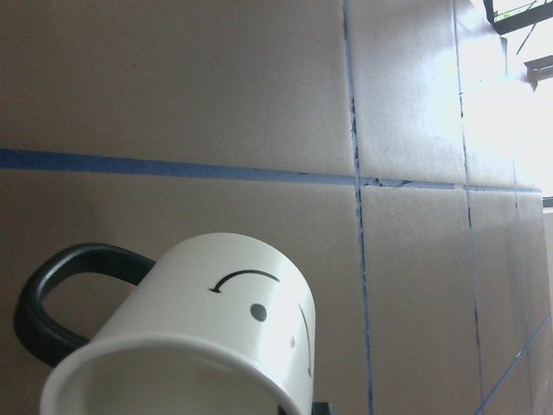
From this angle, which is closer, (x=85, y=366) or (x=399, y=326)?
(x=85, y=366)

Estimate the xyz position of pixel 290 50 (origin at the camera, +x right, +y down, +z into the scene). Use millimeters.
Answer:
(-21, -147, 392)

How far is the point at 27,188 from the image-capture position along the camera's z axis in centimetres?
22.5

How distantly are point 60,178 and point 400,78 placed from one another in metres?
0.436

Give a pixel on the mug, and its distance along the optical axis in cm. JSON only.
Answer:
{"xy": [198, 336], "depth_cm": 12.0}

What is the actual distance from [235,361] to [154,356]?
53 millimetres

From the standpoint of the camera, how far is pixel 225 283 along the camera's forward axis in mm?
149

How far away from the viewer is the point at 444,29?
0.700m

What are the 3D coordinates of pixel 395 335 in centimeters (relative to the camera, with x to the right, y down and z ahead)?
(9.6, 14.9, 49.5)

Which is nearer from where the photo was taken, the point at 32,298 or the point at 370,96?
the point at 32,298

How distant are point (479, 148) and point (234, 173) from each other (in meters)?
0.598

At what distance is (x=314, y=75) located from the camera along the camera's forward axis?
1.363 ft

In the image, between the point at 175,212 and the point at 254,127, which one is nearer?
the point at 175,212

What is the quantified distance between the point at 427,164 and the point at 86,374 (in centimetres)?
53.2

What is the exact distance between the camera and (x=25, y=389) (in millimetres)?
218

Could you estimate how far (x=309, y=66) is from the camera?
0.412m

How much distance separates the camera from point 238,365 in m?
0.120

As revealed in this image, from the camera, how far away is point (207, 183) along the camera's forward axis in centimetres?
30.9
